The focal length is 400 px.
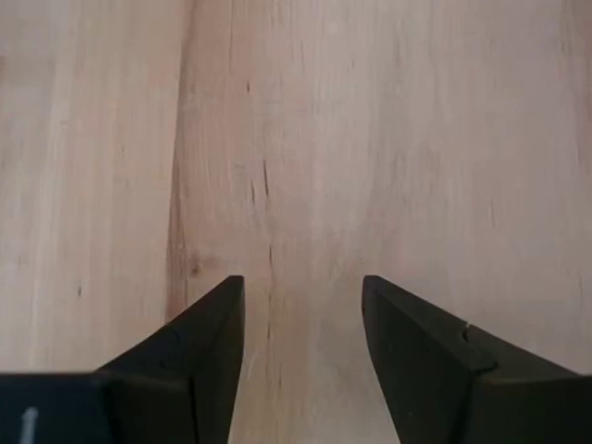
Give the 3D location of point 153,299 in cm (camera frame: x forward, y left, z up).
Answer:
(12.4, 4.5, -2.4)

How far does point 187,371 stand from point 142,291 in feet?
0.239

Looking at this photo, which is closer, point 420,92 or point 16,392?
point 16,392

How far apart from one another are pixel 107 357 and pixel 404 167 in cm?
11.0

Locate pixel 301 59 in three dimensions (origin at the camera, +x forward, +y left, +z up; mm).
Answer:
(135, -2, 54)

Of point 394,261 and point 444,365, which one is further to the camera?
point 394,261

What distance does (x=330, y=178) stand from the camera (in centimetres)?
12.8

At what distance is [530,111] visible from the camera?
0.130 m

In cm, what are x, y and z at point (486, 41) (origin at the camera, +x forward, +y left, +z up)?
(13.4, -6.1, 5.8)

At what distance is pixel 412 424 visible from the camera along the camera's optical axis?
79 millimetres

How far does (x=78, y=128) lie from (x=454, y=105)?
125 millimetres

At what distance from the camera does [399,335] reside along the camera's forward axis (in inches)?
3.24

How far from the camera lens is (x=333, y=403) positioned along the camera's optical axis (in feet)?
0.387

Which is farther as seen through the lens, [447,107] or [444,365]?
[447,107]

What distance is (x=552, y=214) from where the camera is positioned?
125mm

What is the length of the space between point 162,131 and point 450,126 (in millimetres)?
93

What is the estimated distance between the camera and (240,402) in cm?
11.8

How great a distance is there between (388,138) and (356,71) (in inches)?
0.99

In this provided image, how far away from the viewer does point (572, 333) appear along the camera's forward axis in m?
0.120

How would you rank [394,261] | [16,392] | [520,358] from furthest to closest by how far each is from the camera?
[394,261] > [520,358] > [16,392]

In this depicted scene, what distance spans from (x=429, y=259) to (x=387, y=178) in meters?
0.028

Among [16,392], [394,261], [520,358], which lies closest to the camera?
[16,392]

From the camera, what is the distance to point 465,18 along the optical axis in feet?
0.443
